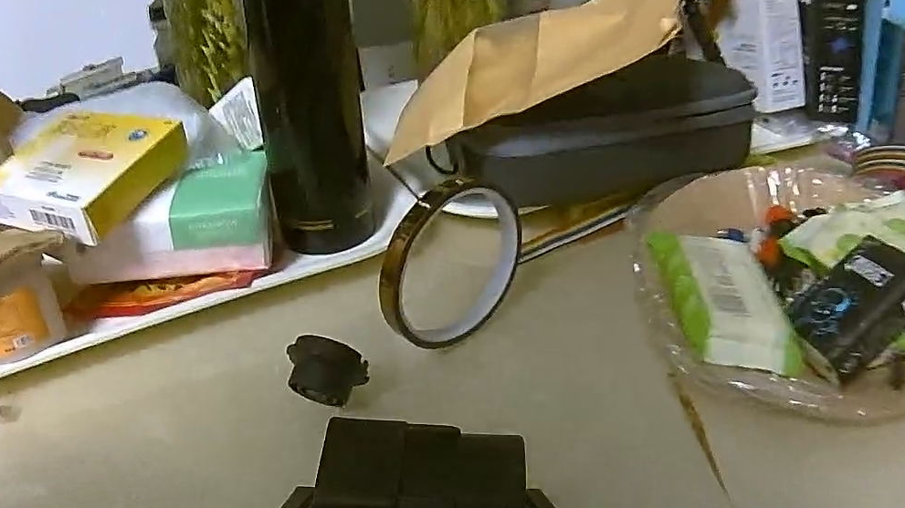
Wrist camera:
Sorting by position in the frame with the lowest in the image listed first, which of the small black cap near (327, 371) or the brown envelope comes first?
The small black cap.
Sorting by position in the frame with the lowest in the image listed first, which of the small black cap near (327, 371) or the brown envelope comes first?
The small black cap.
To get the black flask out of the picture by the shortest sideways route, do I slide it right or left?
Left.
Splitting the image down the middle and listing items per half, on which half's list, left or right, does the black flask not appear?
Right.
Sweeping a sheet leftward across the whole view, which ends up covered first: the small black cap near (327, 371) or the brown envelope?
The brown envelope.
